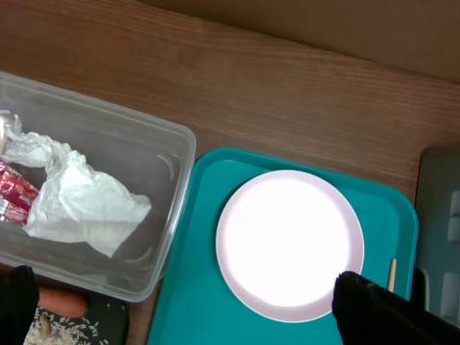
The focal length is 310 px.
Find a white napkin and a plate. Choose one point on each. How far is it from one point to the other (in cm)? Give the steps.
White napkin: at (86, 210), depth ≈ 37.7 cm
Plate: at (288, 235), depth ≈ 40.7 cm
Gap across the image ≈ 25.7 cm
Depth gap = 40.7 − 37.7 = 3.0 cm
Straight-line distance = √(gap across the image² + depth gap²) = √(25.7² + 3.0²) = 25.9 cm
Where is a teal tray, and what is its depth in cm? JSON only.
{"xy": [201, 316], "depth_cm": 39.3}
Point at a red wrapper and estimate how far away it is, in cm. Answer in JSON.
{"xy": [6, 193], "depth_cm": 38.3}
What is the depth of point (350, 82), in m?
0.45
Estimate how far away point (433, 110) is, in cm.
44.5
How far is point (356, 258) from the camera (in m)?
0.40
